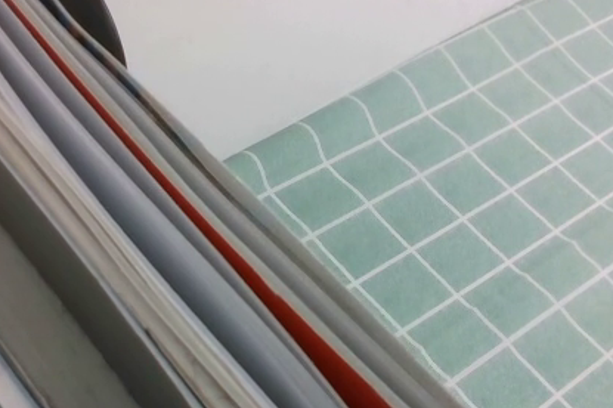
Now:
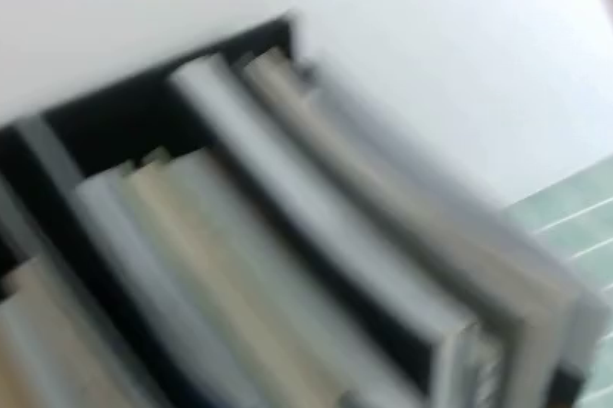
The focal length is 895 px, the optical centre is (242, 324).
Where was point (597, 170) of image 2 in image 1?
[381, 76]
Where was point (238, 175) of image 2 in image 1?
out of view
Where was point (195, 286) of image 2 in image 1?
out of view
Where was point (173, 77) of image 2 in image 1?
out of view
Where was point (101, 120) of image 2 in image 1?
out of view
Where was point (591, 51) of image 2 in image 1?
out of view
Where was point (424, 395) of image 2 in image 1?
out of view
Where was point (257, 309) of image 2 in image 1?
out of view
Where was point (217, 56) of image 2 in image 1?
out of view
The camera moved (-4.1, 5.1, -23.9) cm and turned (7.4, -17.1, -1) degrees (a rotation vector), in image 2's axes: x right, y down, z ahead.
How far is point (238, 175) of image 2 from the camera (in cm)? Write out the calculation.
In image 1: out of view, so can't triangulate
Depth by eye: about 45.2 cm
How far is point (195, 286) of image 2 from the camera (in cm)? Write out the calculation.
In image 1: out of view, so can't triangulate
Depth by eye: about 40.6 cm
